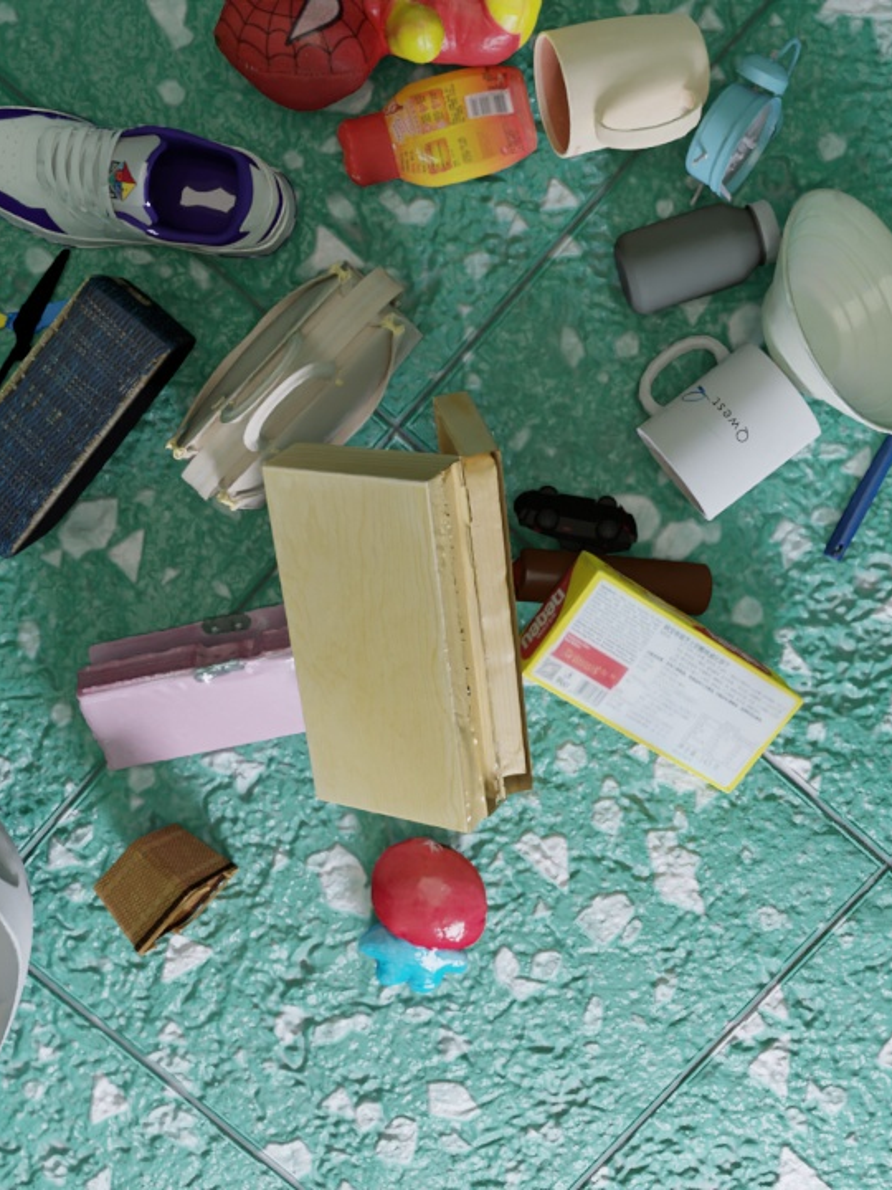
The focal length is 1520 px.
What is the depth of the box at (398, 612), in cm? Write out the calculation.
Endpoints: (437, 400), (492, 807)
Actual size ≈ 27.0 cm
Apparent size = √((492 - 437)² + (807 - 400)²) = 411 px
Distance = focal length · actual size / apparent size = 1520 · 27.0 / 411 = 99.9 cm
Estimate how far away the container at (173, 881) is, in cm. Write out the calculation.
Endpoints: (134, 949), (226, 857)
Actual size ≈ 9.5 cm
Apparent size = √((226 - 134)² + (949 - 857)²) = 130 px
Distance = focal length · actual size / apparent size = 1520 · 9.5 / 130 = 111.1 cm
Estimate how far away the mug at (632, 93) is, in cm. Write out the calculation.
Endpoints: (534, 84), (710, 84)
Actual size ≈ 11.9 cm
Apparent size = 710 - 534 = 176 px
Distance = focal length · actual size / apparent size = 1520 · 11.9 / 176 = 102.8 cm
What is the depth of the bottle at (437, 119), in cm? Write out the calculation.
Endpoints: (342, 155), (531, 108)
Actual size ≈ 13.5 cm
Apparent size = √((531 - 342)² + (155 - 108)²) = 195 px
Distance = focal length · actual size / apparent size = 1520 · 13.5 / 195 = 105.2 cm
